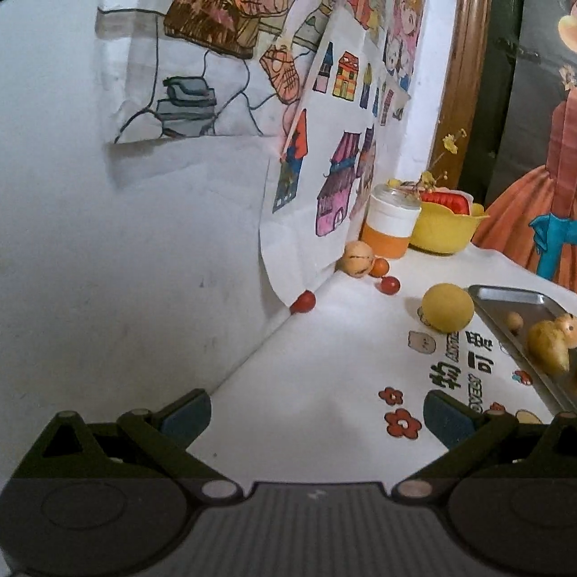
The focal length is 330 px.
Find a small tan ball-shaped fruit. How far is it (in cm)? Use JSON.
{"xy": [357, 260], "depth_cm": 43.3}
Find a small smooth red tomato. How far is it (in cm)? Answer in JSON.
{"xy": [380, 268], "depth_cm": 46.0}
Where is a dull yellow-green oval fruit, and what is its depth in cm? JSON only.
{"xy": [447, 305], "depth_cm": 34.6}
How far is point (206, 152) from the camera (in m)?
0.152
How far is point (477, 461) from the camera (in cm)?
6.6
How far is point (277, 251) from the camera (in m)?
0.261
